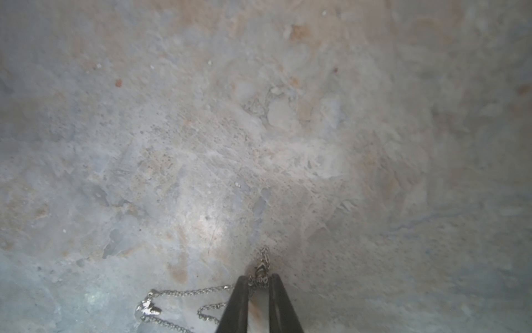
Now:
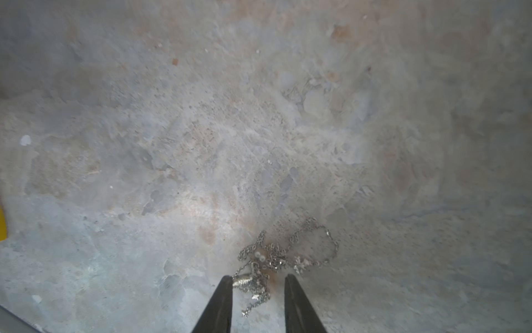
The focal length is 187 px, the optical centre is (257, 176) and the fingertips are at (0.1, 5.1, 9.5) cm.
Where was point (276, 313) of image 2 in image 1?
out of view
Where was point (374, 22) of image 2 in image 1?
[335, 17]
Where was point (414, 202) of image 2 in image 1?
[402, 212]
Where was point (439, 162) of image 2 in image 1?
[424, 166]
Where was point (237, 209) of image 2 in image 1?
[208, 241]
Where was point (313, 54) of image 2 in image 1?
[271, 59]
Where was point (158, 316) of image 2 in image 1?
out of view
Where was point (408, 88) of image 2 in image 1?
[380, 88]
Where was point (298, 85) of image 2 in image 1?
[259, 96]
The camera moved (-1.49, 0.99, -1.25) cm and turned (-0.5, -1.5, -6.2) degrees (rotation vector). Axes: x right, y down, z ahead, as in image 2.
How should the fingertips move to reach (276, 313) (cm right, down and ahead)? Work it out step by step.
In image 1: out of view, so can't triangulate
Depth ≈ 11.8 cm
Right of the camera ≈ 1.2 cm
Down from the camera ≈ 8.0 cm
From the fingertips = (right, down, depth) − fingertips = (1.2, 8.0, 11.8) − (0.1, 5.1, 9.5) = (1.1, 2.9, 2.3) cm
Between the fingers? no
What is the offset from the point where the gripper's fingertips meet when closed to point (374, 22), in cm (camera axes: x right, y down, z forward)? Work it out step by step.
In image 1: (335, 17)
Lens distortion: small, but non-square pixels can throw off triangulation
Depth ≈ 9.3 cm
Right of the camera ≈ 5.8 cm
Down from the camera ≈ -7.1 cm
From the fingertips = (right, down, depth) − fingertips = (5.8, -7.1, 9.3) − (0.1, 5.1, 9.5) = (5.7, -12.2, -0.2) cm
Between the fingers? no
